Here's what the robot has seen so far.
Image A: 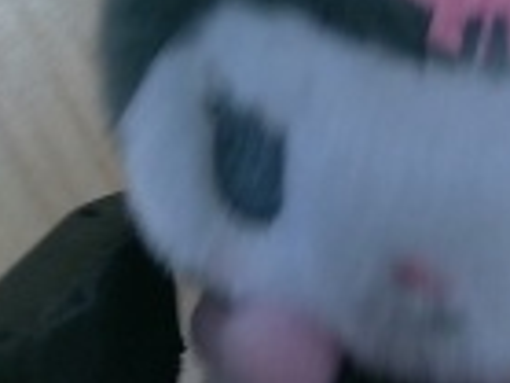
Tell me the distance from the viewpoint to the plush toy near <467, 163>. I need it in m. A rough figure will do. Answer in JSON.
{"value_m": 0.06}
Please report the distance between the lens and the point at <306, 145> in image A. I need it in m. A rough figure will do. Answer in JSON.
{"value_m": 0.06}
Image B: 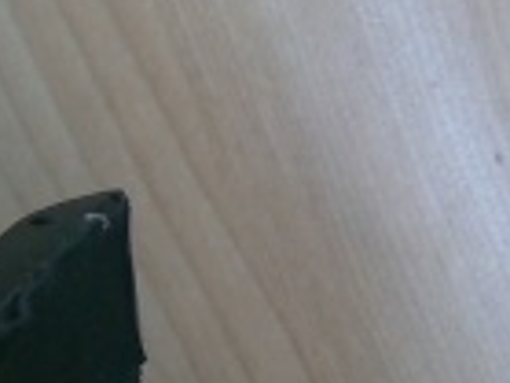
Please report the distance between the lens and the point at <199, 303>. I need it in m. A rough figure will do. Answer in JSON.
{"value_m": 0.20}
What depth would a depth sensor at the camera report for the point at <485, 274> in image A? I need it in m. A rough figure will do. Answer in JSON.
{"value_m": 0.06}
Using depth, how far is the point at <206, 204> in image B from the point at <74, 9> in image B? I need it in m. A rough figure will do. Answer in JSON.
{"value_m": 0.06}
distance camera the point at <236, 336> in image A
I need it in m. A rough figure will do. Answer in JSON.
{"value_m": 0.07}
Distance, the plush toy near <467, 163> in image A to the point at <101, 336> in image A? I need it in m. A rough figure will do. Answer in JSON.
{"value_m": 0.04}
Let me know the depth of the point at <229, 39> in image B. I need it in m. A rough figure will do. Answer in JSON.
{"value_m": 0.20}
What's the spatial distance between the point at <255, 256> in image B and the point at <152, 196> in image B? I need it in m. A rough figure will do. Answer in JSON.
{"value_m": 0.03}
